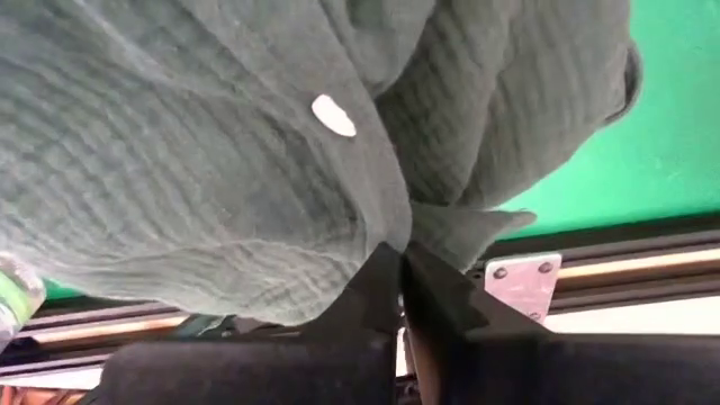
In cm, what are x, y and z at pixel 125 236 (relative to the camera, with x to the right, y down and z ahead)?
(-7.3, 1.0, 11.3)

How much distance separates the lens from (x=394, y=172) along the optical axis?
10.2 centimetres

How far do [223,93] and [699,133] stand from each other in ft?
0.85

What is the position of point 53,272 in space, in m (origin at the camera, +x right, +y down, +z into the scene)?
(-0.103, 0.023, 0.121)

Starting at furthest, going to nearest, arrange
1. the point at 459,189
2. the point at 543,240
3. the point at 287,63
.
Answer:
the point at 543,240 > the point at 459,189 > the point at 287,63

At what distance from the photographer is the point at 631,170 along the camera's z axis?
22.5 cm

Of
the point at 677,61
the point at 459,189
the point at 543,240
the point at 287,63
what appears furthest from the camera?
the point at 543,240

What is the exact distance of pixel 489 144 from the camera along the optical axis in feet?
0.41

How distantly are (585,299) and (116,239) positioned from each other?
0.31 m

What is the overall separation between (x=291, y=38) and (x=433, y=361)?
8.2cm

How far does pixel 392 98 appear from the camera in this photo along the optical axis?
4.55 inches

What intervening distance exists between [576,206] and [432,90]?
7.13 inches

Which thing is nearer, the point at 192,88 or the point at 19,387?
the point at 192,88

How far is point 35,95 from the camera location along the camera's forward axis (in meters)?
0.10

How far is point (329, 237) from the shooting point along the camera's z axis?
4.75 inches

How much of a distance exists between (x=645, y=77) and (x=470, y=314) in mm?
200

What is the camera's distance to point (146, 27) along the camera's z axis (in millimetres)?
91

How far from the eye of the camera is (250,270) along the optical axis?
0.14 meters

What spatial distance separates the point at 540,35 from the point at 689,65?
0.14 meters

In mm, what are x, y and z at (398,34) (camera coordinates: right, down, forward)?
(10, -45, 98)

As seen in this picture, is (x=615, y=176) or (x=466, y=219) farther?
(x=615, y=176)

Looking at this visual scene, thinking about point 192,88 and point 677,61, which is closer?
point 192,88

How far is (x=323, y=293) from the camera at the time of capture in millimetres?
137
